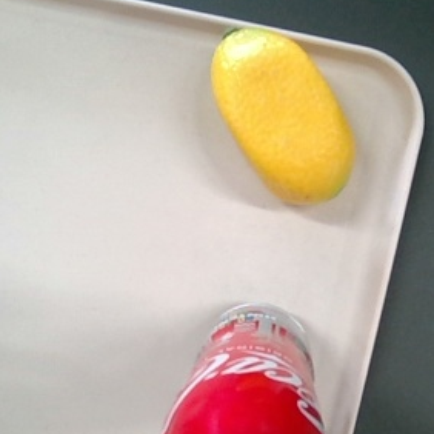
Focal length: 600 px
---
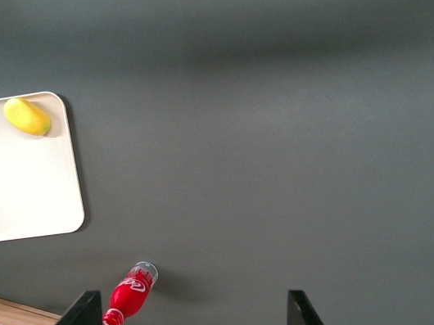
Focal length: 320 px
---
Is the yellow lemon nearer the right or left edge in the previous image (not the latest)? right
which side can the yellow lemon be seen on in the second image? left
